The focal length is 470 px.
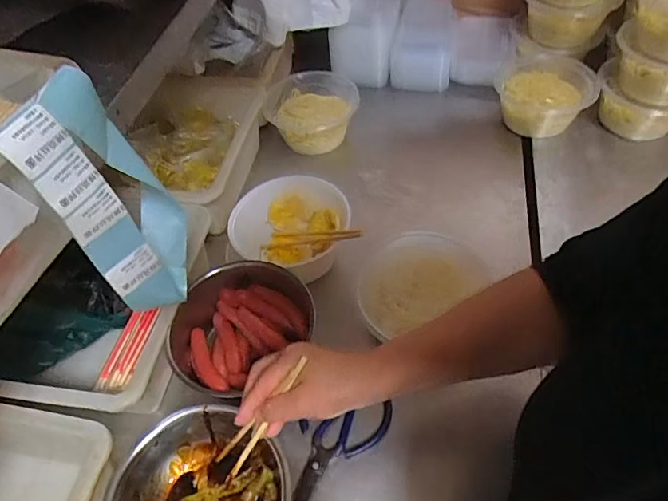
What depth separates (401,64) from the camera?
90.2cm

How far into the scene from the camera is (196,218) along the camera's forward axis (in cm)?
64.7

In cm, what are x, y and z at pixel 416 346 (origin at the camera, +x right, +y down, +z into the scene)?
(7.2, 8.4, 41.6)

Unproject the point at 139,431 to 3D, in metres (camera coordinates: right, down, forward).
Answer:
(-0.246, 0.229, 0.599)

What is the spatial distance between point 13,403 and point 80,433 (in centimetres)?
8.6

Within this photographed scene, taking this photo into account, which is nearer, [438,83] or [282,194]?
[282,194]

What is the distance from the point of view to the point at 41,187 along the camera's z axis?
0.957 ft

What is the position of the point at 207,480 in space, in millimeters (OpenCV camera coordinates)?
(-143, 259, 533)

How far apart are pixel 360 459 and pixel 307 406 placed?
0.592ft

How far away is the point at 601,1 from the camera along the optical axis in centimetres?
81.0

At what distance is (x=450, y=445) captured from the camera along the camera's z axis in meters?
0.667

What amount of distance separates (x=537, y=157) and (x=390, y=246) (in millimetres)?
373

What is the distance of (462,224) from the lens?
743mm

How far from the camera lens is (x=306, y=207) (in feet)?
2.336

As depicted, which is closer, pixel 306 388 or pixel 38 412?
pixel 306 388

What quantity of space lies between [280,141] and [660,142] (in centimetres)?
65.0

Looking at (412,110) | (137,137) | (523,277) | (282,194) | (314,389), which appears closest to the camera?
(314,389)

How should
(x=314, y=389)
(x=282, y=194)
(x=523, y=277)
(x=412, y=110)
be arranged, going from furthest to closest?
1. (x=412, y=110)
2. (x=282, y=194)
3. (x=523, y=277)
4. (x=314, y=389)

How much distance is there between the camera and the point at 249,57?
865mm

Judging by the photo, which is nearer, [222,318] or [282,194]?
[222,318]

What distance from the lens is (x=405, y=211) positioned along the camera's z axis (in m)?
0.771

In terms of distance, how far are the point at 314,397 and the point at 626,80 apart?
2.388ft

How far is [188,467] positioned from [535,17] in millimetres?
952
